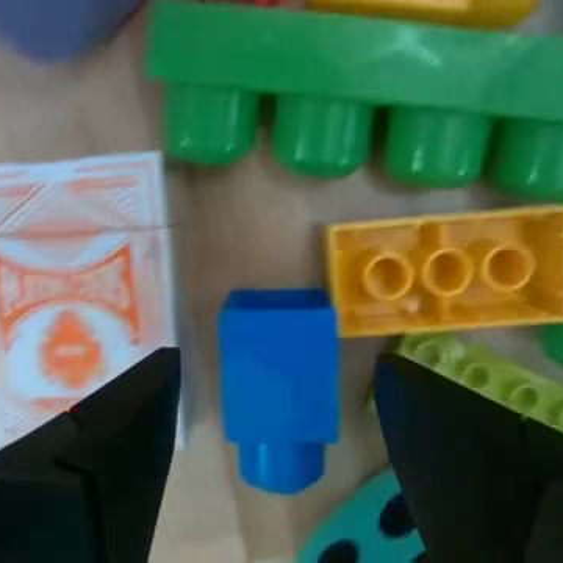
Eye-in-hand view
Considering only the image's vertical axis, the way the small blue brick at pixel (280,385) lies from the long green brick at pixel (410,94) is down.
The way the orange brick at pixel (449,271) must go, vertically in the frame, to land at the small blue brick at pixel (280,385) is down.
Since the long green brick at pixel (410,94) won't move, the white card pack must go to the right in the image to meet it.
